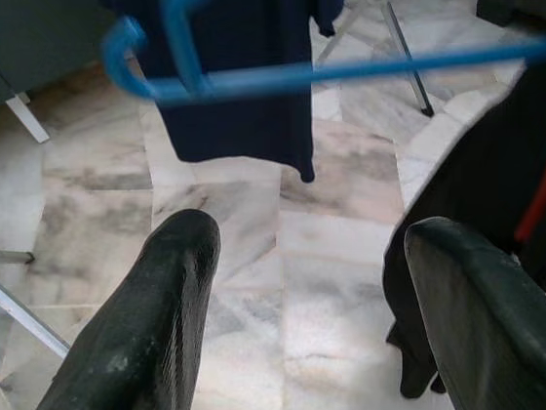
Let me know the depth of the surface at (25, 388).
Approx. 31.5 inches
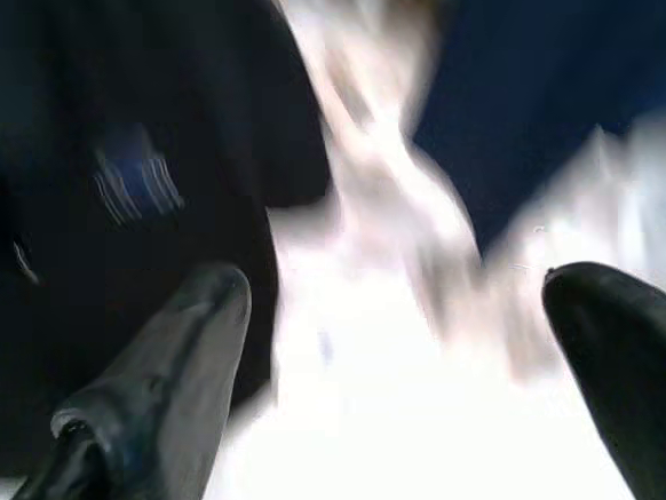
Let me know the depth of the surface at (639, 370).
Approx. 2.8 inches
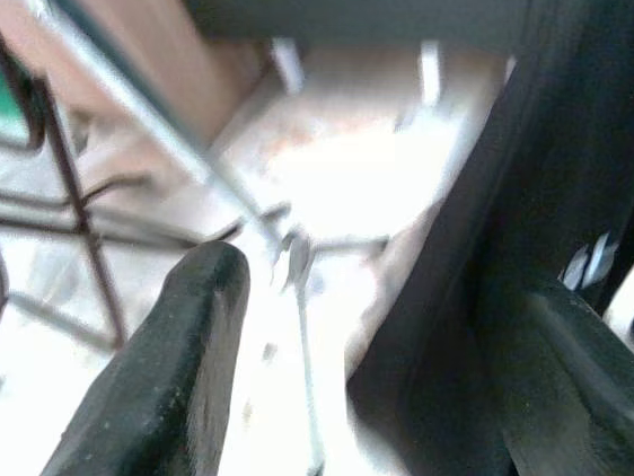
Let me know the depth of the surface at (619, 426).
Approx. 2.3 inches
